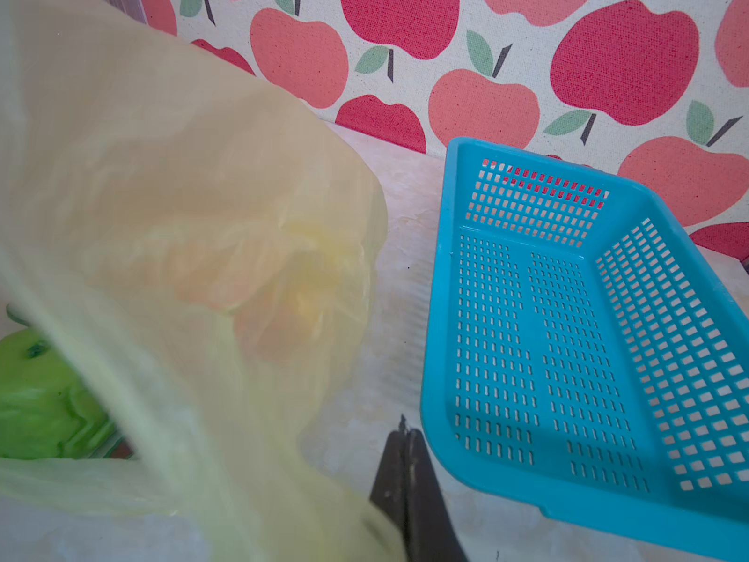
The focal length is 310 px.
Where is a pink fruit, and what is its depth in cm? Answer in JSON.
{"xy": [297, 49], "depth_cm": 55.3}
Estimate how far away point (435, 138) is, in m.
0.58
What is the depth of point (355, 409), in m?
0.26
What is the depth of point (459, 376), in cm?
29.3
